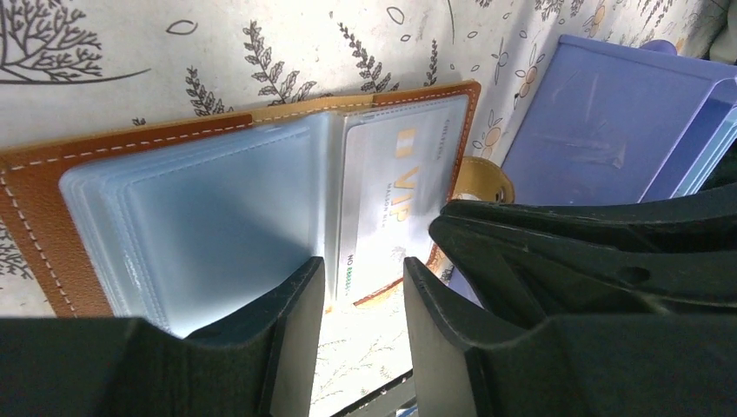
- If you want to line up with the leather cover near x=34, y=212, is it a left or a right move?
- Left.
